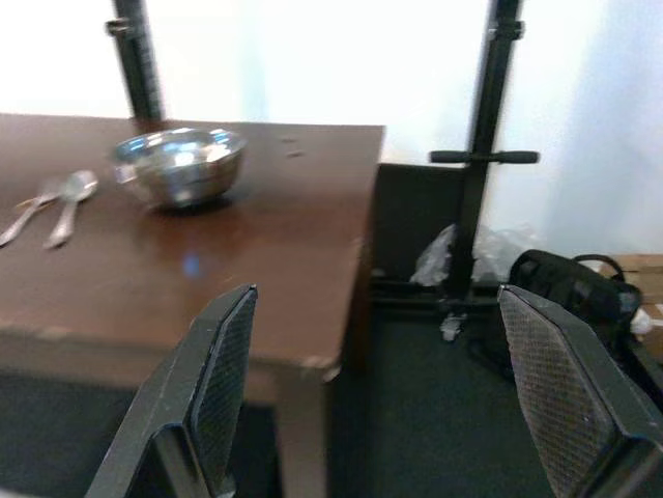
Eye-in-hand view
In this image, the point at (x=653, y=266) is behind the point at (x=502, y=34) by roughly 23 cm.
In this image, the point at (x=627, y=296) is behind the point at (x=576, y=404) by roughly 86 cm.
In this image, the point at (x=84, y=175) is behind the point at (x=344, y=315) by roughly 25 cm.
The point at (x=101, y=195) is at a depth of 53 cm.
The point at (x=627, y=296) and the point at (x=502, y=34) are 63 cm apart.
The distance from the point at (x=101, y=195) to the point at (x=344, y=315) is 38 cm.
